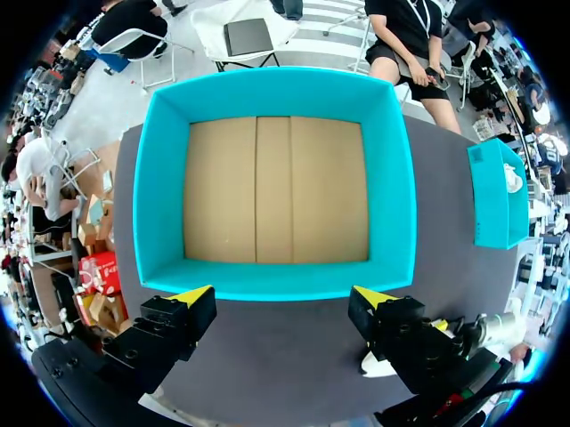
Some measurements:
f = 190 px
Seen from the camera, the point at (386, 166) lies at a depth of 25.7 centimetres.
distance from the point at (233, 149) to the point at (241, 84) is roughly 13.0 centimetres
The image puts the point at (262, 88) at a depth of 24.1 centimetres.
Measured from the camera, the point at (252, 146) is 33.0 centimetres away.
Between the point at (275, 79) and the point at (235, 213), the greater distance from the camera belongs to the point at (235, 213).
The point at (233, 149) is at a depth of 32.9 centimetres.
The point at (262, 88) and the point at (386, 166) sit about 22.9 centimetres from each other.
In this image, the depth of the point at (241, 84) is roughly 22.4 centimetres.
